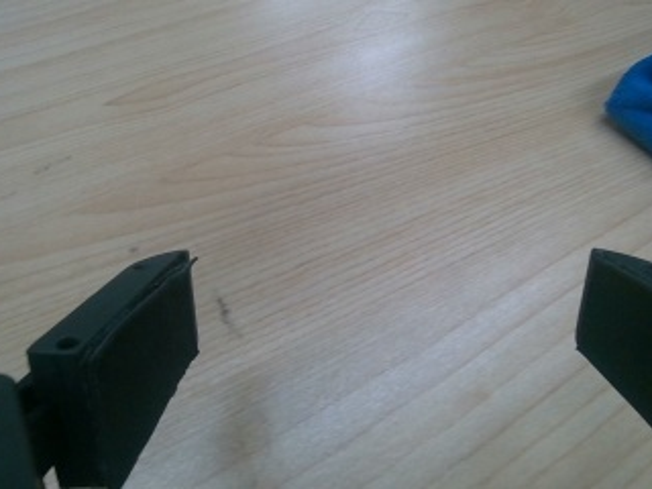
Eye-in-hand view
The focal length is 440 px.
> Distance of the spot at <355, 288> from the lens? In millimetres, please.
146 mm, roughly.
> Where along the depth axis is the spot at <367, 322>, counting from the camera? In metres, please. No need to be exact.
Roughly 0.14 m from the viewpoint.
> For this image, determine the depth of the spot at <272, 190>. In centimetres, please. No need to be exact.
17 cm or so.
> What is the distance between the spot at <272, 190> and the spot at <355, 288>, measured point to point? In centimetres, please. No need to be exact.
Estimated: 5 cm.
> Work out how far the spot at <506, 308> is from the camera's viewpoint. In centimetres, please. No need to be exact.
Its depth is about 14 cm.
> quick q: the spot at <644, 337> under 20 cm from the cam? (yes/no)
Yes.
